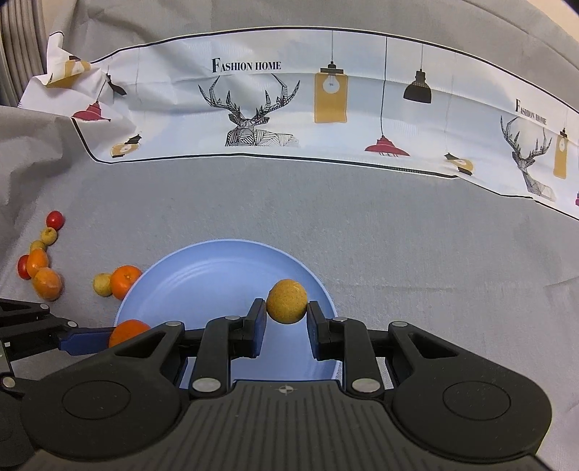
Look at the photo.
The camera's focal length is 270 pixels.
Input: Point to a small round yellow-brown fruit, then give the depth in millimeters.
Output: [287, 301], 141 millimeters
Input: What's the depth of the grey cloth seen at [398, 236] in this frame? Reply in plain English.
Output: Its depth is about 307 millimeters.
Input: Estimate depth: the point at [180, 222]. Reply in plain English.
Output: About 316 millimeters.
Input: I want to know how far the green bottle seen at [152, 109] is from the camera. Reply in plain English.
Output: This photo doesn't show any green bottle.
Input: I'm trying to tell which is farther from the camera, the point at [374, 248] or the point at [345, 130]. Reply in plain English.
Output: The point at [345, 130] is farther.
